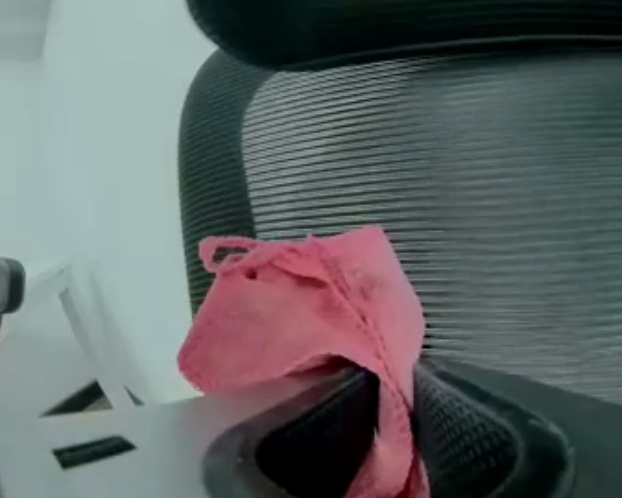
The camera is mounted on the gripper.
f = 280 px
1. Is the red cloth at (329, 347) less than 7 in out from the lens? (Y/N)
Y
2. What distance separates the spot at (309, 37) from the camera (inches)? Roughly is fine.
roughly 4 in
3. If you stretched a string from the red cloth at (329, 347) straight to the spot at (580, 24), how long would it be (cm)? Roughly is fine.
roughly 17 cm
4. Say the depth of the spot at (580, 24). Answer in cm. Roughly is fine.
roughly 6 cm
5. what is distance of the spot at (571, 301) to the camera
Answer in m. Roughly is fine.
roughly 0.08 m
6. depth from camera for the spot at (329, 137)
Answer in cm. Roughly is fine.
roughly 15 cm
